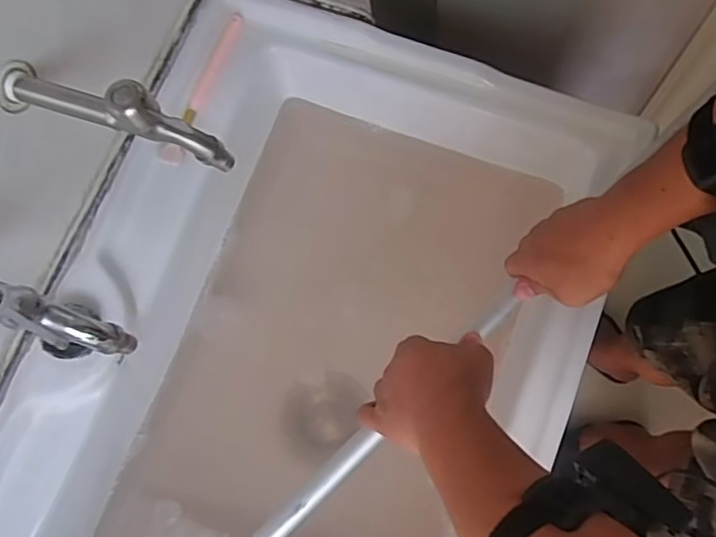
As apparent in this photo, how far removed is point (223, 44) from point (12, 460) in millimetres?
473

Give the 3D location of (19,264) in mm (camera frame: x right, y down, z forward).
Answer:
(-309, -3, 583)

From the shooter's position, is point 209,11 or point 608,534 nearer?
point 608,534

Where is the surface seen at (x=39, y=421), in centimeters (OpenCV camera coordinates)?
(-30.3, 14.7, 60.7)

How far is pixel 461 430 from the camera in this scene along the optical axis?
39.1cm

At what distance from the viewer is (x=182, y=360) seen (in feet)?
2.289

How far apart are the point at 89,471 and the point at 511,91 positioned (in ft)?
1.972

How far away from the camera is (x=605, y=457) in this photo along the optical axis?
1.170ft

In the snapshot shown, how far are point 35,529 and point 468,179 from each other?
0.593 m

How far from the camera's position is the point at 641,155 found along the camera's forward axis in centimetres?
60.0

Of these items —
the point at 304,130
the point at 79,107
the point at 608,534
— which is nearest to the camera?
the point at 608,534

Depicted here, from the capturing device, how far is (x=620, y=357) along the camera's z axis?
1.149 metres

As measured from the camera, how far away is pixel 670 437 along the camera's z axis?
40.34 inches

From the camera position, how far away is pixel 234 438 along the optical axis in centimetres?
70.9

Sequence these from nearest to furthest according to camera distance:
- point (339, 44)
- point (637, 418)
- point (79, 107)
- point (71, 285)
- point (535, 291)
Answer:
point (79, 107) < point (535, 291) < point (71, 285) < point (339, 44) < point (637, 418)

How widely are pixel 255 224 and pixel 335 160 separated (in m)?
0.126

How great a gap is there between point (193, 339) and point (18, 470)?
20.2 centimetres

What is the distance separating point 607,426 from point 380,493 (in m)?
0.751

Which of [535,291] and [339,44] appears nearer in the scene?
[535,291]

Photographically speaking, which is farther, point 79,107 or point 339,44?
point 339,44

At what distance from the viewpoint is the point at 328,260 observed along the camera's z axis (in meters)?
0.737

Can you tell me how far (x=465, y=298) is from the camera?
0.701 meters

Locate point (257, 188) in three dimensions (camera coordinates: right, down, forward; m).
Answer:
(-0.125, -0.101, 0.774)
